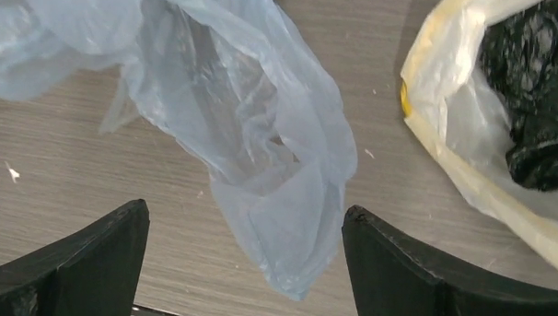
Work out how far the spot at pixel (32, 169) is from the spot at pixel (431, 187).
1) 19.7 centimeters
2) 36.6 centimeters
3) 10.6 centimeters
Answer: 2
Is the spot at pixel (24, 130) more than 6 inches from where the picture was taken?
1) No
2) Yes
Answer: 2
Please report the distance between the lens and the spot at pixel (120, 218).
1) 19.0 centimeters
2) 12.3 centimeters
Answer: 2
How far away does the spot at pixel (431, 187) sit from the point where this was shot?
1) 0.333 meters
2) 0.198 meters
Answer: 1
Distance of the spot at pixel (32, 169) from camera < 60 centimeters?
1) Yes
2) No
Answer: 1
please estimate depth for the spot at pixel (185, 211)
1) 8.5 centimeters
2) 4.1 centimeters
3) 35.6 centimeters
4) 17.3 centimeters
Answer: 3
